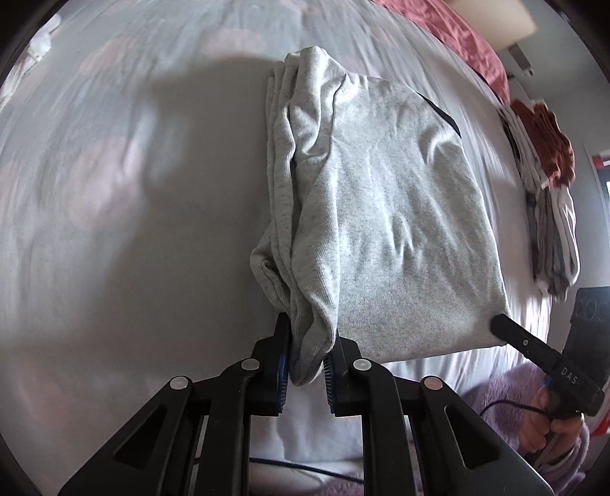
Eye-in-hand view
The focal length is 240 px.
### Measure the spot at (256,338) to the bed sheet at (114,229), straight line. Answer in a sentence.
The spot at (256,338) and the bed sheet at (114,229) sit about 130 mm from each other.

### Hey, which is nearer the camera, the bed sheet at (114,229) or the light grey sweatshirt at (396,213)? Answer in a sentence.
Measured from the camera, the closer of the bed sheet at (114,229) and the light grey sweatshirt at (396,213) is the bed sheet.

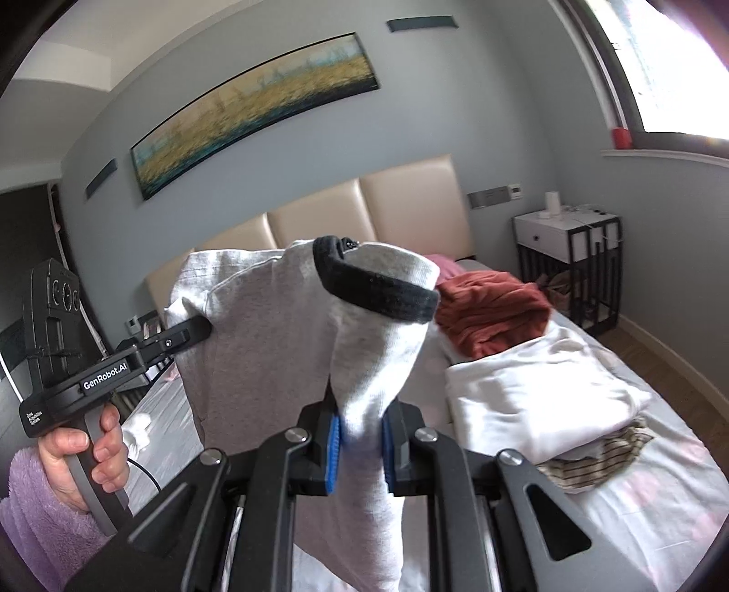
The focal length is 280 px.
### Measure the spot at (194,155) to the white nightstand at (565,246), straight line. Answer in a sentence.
The spot at (194,155) and the white nightstand at (565,246) sit about 1871 mm from each other.

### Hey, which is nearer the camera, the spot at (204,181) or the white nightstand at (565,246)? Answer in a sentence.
Measured from the camera, the closer of the spot at (204,181) and the white nightstand at (565,246) is the white nightstand at (565,246).

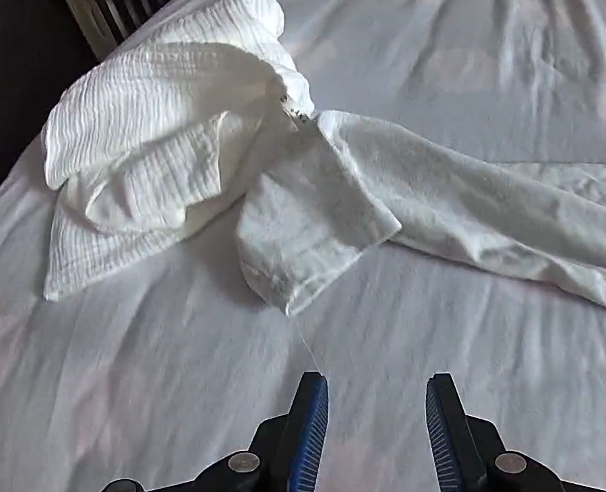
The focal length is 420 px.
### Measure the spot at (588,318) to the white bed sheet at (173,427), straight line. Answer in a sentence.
The spot at (588,318) and the white bed sheet at (173,427) sit about 236 mm from each other.

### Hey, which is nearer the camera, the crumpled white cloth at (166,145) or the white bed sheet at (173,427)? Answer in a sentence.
Measured from the camera, the closer of the crumpled white cloth at (166,145) and the white bed sheet at (173,427) is the white bed sheet.

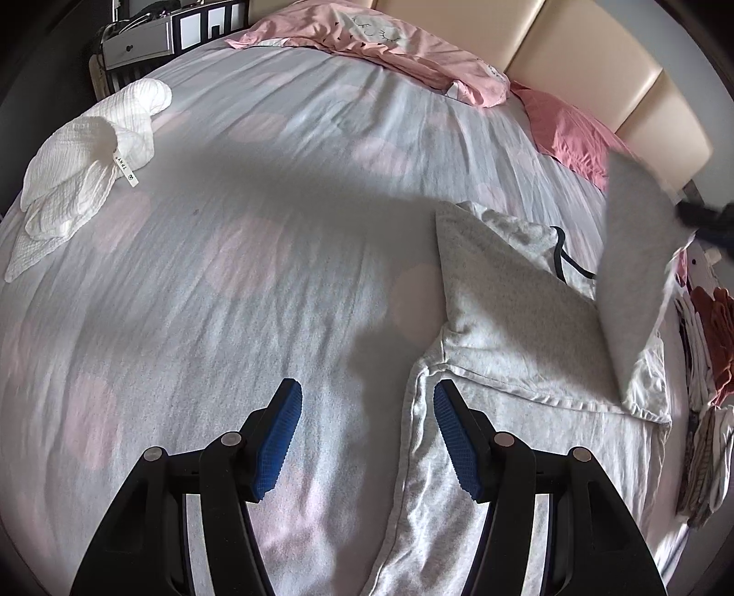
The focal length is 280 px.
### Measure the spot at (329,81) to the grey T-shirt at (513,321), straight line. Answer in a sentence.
The spot at (329,81) and the grey T-shirt at (513,321) sit about 442 mm from each other.

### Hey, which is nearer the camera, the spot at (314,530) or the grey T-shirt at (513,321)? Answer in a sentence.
Measured from the camera, the closer of the spot at (314,530) and the grey T-shirt at (513,321) is the spot at (314,530).

